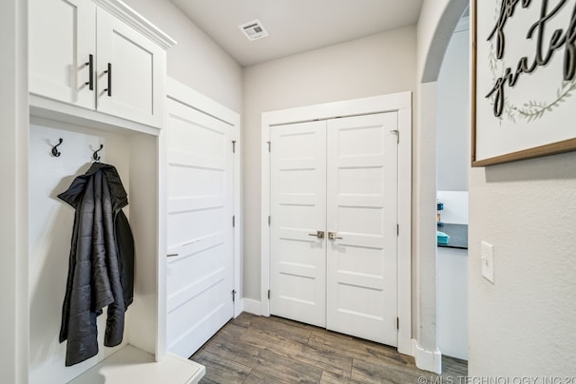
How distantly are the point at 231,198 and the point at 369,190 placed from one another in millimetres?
1368

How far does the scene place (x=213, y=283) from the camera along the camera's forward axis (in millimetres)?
2088

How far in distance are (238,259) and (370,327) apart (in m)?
1.43

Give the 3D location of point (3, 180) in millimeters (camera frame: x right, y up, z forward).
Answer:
(-773, 34, 606)

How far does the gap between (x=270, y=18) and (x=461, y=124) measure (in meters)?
2.13

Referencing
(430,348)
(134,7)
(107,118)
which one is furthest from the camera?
(430,348)

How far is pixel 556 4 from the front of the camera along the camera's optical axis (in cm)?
40

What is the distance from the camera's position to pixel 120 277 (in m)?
1.22

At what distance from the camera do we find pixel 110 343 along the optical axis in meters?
1.15

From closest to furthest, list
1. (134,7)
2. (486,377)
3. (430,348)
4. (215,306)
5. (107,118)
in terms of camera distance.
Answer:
1. (486,377)
2. (107,118)
3. (134,7)
4. (430,348)
5. (215,306)

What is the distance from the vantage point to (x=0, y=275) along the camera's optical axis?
59 centimetres

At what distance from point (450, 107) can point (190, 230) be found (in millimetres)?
2819

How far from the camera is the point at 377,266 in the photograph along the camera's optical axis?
2.00m

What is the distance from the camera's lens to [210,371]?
1.68 metres

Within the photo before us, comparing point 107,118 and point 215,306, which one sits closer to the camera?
point 107,118

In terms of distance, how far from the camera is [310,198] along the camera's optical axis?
222 cm

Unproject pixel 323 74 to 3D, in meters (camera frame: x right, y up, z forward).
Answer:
(0.35, 1.15, 2.17)

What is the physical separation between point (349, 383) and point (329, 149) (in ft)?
6.03

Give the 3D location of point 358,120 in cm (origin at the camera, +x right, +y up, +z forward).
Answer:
(65, 66, 203)

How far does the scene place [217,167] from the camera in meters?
2.11

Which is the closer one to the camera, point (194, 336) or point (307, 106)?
point (194, 336)

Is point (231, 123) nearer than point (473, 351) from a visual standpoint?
No

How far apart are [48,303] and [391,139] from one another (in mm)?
2423
